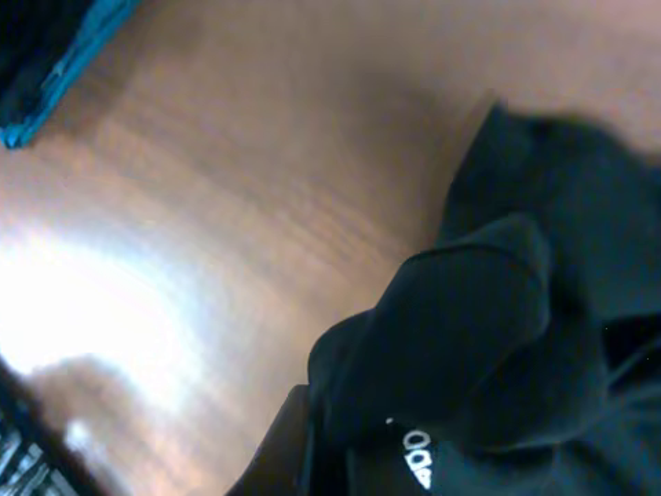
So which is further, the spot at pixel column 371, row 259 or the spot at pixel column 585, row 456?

The spot at pixel column 371, row 259

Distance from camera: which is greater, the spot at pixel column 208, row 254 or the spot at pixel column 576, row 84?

The spot at pixel column 208, row 254

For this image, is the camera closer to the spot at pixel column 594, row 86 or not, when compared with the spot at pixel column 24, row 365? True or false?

True

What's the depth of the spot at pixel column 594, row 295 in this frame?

About 30.3 centimeters

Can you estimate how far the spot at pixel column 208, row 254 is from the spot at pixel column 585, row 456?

About 34.8 centimeters

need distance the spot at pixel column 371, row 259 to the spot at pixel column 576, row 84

About 22.1 centimeters

